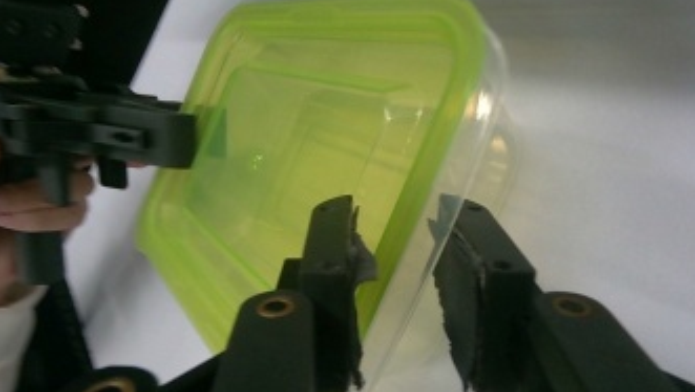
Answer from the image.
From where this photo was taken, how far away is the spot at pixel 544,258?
4.8 inches
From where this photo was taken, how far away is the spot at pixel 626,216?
4.3 inches
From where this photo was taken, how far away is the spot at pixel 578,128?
4.9 inches
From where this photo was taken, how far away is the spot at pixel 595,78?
5.0 inches
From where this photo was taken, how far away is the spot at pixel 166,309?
10.7 inches
